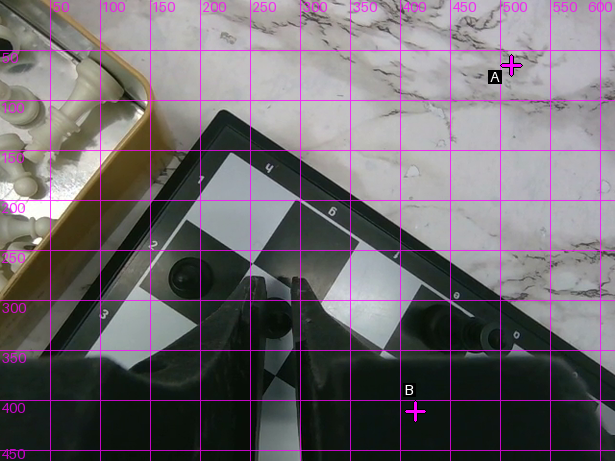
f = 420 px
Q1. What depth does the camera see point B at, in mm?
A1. 32 mm.

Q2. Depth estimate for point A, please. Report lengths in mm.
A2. 216 mm.

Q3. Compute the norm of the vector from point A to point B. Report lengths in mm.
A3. 229 mm.

